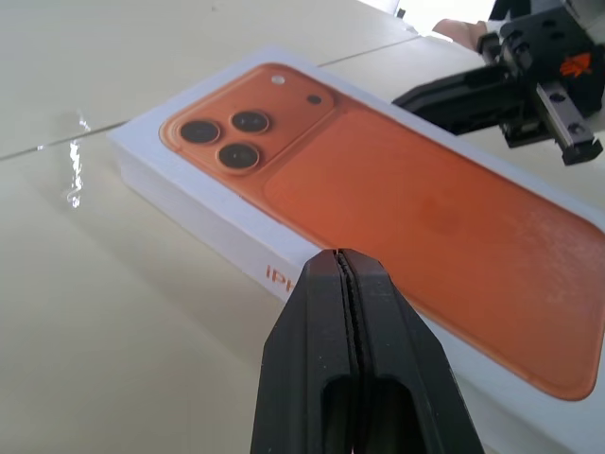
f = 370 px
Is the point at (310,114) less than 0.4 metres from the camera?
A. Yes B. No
A
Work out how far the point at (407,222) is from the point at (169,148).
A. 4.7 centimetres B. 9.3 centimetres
B
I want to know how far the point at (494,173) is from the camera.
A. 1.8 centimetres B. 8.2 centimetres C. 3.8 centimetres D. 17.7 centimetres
D
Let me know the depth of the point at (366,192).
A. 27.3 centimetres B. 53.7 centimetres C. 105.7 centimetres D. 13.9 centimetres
D
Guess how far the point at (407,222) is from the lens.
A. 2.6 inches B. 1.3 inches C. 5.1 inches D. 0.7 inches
C
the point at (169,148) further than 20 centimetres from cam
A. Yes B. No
B
